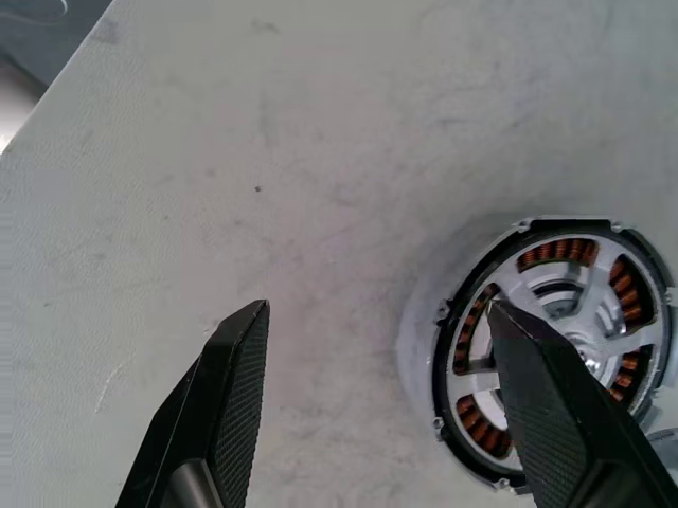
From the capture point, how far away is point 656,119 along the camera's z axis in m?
0.16

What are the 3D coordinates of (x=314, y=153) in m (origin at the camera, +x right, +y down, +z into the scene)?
(-0.006, -0.032, 0.134)

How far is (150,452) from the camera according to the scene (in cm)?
6.2

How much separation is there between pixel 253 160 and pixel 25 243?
6.7cm

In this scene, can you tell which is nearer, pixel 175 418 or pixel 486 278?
pixel 175 418

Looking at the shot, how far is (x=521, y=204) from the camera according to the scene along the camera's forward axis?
0.504 feet

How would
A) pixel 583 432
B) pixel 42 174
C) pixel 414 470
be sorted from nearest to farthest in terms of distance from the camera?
pixel 583 432 → pixel 42 174 → pixel 414 470

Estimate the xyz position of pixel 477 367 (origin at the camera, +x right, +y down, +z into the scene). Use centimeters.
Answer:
(4.7, 3.7, 13.5)

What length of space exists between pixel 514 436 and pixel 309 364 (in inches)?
2.72

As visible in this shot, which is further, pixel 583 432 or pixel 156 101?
pixel 156 101

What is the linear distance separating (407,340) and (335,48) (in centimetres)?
10.0

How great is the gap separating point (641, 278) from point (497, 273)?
5.1 cm

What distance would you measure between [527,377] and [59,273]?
0.12 m

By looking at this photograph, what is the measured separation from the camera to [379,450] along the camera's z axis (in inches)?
5.88

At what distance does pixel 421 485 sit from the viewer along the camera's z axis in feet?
0.51

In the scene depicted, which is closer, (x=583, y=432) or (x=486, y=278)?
(x=583, y=432)

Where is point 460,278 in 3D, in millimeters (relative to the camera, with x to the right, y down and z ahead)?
(42, 8, 137)

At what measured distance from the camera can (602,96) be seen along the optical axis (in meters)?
0.16

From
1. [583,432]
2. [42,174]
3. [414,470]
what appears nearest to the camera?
[583,432]

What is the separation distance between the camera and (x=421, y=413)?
14.7 cm

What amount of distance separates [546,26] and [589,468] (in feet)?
0.49

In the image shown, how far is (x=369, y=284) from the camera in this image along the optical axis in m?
0.14

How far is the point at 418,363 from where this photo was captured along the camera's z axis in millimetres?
141
